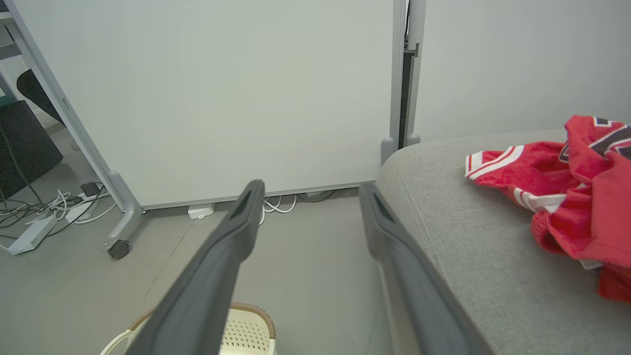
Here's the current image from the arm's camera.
the spot at (261, 92) camera range (inches) = 26.9
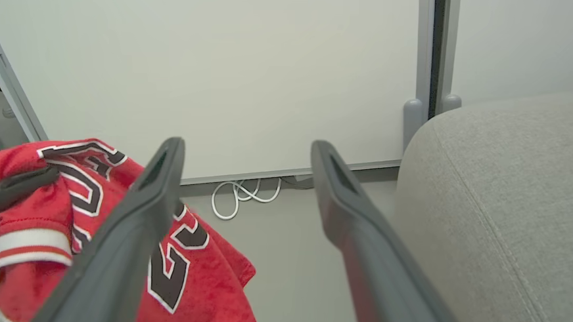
the spot at (267, 126) camera range (inches) = 31.2
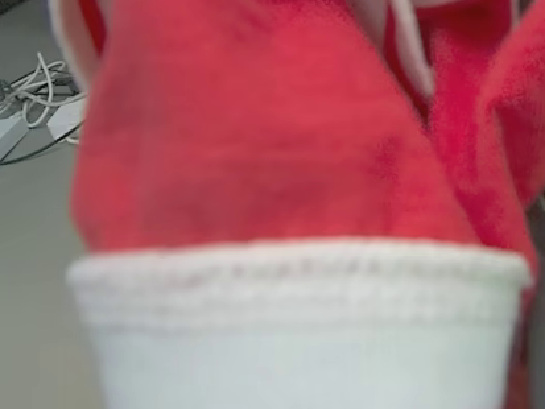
the spot at (5, 13) camera range (inches) = 82.4
